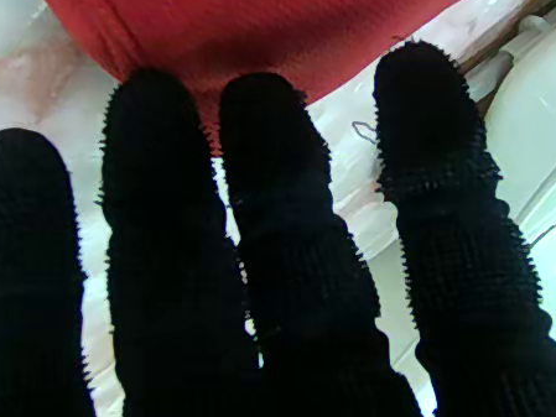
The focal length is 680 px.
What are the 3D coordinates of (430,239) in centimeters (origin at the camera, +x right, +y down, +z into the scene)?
(2.5, 0.5, 10.9)

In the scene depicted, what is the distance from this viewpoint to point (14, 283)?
0.331 ft

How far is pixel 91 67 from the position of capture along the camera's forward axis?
0.156 m

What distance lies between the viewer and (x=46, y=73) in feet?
0.487

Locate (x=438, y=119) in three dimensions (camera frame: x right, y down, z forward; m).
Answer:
(0.027, -0.015, 0.108)

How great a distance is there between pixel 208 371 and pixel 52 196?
3.6 centimetres

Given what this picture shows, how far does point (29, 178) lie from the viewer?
0.106 meters

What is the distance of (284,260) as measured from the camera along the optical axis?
4.20 inches

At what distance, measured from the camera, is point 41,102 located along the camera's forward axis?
0.155m

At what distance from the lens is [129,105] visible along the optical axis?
0.112 meters

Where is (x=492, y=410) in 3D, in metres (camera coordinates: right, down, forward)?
(0.030, 0.028, 0.093)

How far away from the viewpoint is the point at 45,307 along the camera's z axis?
0.336ft

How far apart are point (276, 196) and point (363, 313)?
23 mm

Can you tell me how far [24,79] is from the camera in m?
0.146

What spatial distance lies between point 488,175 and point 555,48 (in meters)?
0.206

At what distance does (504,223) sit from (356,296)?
0.028m
